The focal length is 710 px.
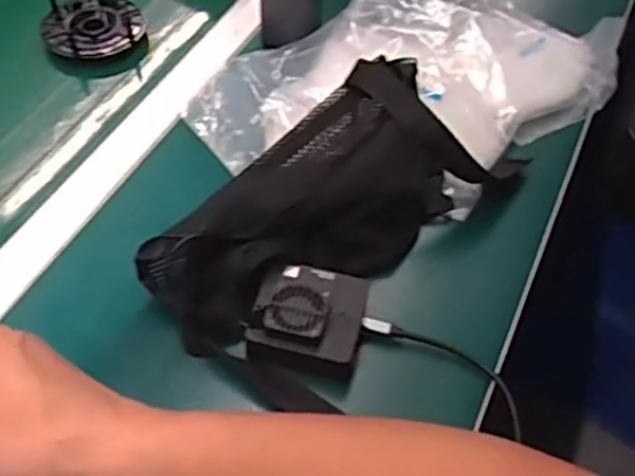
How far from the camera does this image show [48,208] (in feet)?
1.948

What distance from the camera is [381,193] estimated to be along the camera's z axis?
529 mm

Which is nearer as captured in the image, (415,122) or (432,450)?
(432,450)

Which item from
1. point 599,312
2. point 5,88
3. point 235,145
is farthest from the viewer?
point 599,312

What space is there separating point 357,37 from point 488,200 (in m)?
0.205

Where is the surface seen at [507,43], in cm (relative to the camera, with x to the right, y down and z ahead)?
(17.4, -17.8, 65.1)

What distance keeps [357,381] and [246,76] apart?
0.305m

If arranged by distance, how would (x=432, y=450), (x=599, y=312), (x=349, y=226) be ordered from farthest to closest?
(x=599, y=312), (x=349, y=226), (x=432, y=450)

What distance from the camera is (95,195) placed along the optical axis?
602mm

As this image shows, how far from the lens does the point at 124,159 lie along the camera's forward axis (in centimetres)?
62.2

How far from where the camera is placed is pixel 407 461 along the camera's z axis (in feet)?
1.173

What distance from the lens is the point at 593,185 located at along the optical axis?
82.3 centimetres

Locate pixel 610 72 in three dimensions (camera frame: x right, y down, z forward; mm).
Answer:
(267, -151, 648)

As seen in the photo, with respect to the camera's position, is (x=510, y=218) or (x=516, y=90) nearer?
(x=510, y=218)

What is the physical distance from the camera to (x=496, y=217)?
1.890ft

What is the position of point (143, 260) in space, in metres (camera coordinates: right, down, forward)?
(-0.122, 0.016, 0.494)

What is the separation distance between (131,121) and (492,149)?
325mm

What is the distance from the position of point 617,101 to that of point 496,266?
28.3cm

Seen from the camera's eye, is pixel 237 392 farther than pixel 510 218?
No

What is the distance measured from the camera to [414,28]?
2.195 feet

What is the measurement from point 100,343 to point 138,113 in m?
0.240

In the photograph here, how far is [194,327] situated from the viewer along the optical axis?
1.642 ft

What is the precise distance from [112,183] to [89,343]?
163 millimetres
